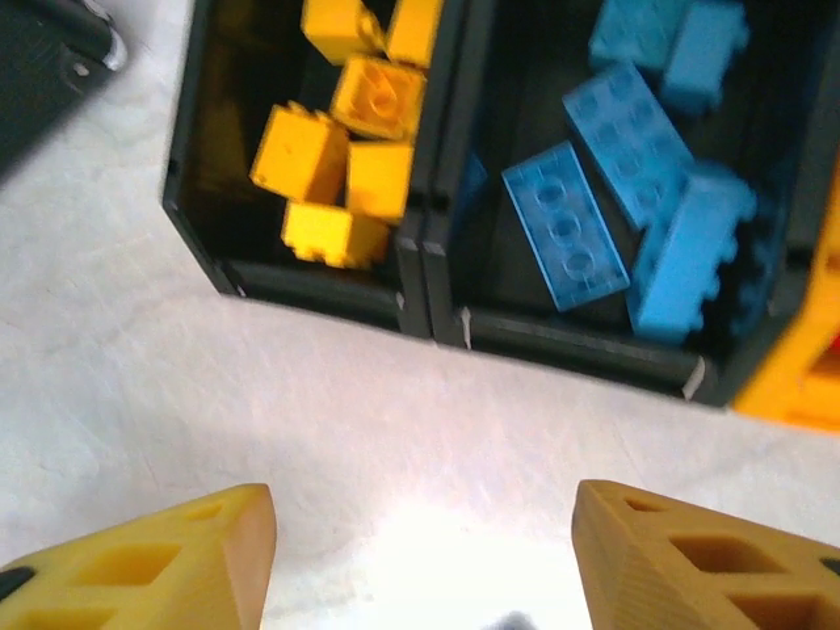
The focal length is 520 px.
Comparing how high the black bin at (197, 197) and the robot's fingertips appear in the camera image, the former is higher.
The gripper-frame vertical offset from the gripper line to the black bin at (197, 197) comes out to 2 cm up.
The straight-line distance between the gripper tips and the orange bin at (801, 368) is 15 cm.
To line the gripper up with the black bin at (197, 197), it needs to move 10 cm left.
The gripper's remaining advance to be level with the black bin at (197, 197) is 16 cm.
